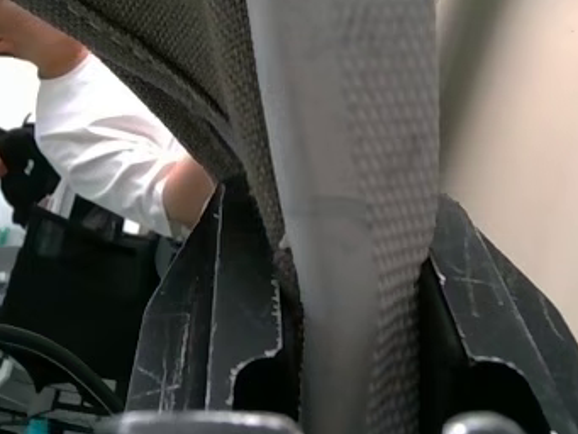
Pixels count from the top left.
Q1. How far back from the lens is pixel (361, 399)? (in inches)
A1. Looks like 2.6 inches.

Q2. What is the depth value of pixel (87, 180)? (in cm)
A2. Depth: 94.6 centimeters.

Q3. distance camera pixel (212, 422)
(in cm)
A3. The depth is 5.1 centimeters.

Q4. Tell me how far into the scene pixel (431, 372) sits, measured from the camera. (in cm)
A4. Around 6.6 centimeters.

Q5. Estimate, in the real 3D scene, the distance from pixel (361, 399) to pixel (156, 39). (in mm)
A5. About 50 millimeters, straight-line.

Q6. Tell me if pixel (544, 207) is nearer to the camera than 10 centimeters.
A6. No

